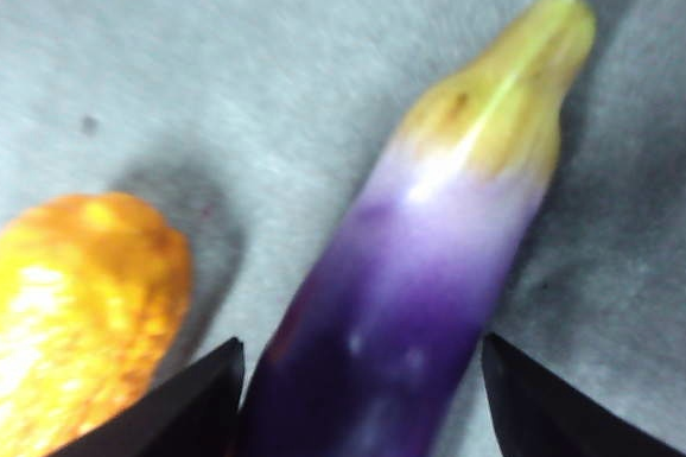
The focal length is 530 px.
Which direction, left or right, do you sweep the corn cob to get it farther from the gripper, as the camera sees it?
Answer:
left
Say the corn cob is blown leftward. Does it drift toward the middle or the edge of the image?
Answer:
the edge
